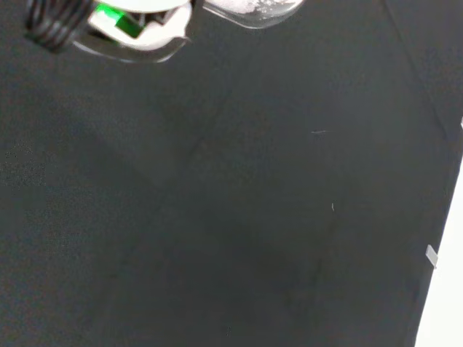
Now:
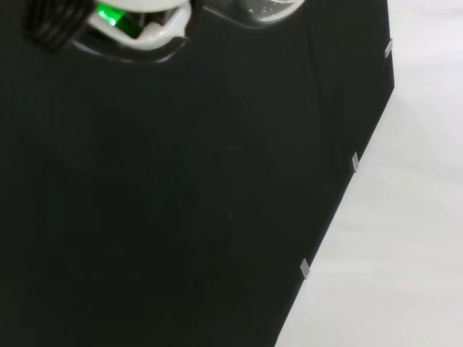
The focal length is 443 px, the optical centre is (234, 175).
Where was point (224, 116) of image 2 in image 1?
[302, 102]
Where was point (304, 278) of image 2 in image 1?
[434, 267]
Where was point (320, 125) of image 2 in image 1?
[415, 93]
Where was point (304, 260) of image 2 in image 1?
[429, 246]
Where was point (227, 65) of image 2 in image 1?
[294, 47]
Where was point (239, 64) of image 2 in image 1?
[306, 43]
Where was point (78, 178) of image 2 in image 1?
[160, 192]
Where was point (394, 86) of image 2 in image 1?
out of view
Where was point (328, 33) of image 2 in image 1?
out of view
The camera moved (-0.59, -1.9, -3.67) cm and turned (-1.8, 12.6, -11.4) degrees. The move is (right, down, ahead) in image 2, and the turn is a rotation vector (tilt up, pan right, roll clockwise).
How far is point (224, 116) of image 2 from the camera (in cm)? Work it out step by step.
Same point in image 1: (302, 102)
Lens distortion: small
Corrected for the turn = (302, 102) rotated by (1.8, -12.6, 11.4) degrees = (219, 94)
Parallax in y = 94 − 116 = -22 px
Pixels from centre = 94 − 175 = -81 px
Depth = (focal length × move down − pixels from centre × move ahead) / parallax = (443 × (-1.9) − (-81) × (-3.67)) / (-22) = (-841.7 − 297.27) / (-22) = -1138.97 / (-22) = 51.8 cm
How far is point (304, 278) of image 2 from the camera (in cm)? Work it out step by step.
Same point in image 1: (434, 267)
Lens distortion: small
Corrected for the turn = (434, 267) rotated by (1.8, -12.6, 11.4) degrees = (307, 273)
Parallax in y = 273 − 278 = -5 px, too small to triangulate
Depth by eye ≈ 81.3 cm
